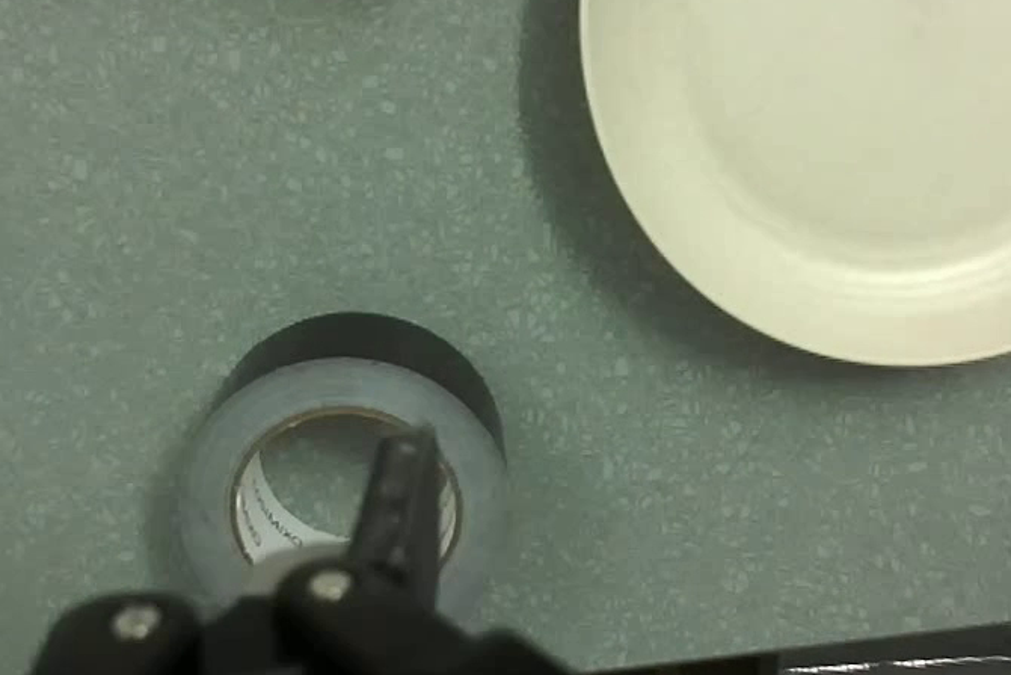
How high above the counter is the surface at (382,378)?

approximately 5.6 cm

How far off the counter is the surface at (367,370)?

approximately 5.7 cm

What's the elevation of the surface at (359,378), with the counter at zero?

approximately 5.8 cm

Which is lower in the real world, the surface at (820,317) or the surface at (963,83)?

the surface at (963,83)

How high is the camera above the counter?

approximately 39.8 cm

